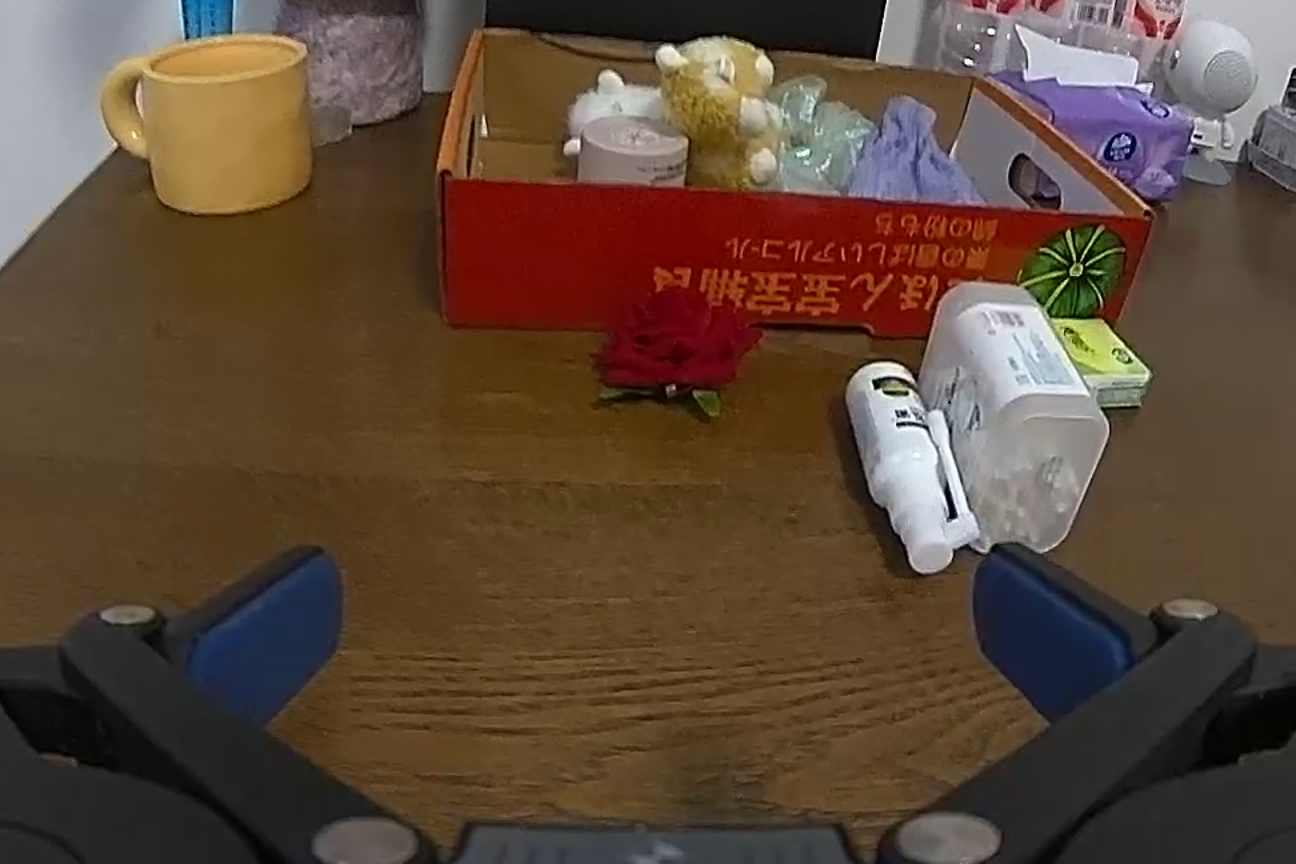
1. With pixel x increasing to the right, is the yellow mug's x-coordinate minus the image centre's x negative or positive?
negative
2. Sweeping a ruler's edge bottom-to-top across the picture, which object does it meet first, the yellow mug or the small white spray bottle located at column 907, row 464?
the small white spray bottle
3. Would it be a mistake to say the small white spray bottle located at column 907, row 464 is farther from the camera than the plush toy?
yes
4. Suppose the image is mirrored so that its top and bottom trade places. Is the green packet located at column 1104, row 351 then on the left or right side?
right
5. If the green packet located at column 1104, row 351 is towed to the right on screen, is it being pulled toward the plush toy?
no
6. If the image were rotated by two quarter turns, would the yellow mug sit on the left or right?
right
